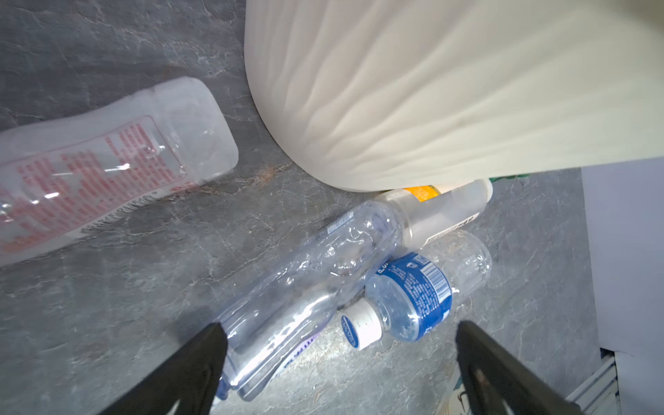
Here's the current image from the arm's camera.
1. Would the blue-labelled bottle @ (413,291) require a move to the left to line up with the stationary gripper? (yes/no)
yes
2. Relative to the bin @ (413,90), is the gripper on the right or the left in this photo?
left
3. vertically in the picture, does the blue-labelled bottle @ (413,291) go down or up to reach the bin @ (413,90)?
up
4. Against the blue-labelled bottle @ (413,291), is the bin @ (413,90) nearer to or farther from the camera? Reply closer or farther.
closer
